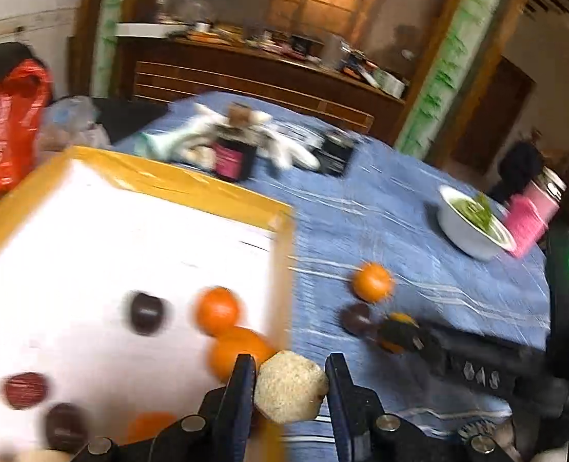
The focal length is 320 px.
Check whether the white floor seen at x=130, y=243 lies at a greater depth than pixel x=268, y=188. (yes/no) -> No
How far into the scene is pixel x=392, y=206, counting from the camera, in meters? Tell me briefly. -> Along the camera's viewing axis, pixel x=392, y=206 is 0.452 m out.
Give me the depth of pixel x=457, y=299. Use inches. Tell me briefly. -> Pixel x=457, y=299 appears at a camera distance of 12.5 in.
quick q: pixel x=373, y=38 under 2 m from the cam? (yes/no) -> Yes
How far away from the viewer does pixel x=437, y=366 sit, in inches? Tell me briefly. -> The camera sees pixel x=437, y=366 at a depth of 6.0 in.
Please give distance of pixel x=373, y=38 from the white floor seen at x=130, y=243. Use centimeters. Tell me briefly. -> As the crow flies, pixel x=373, y=38 to the white floor seen at x=130, y=243 is 133.6 cm.
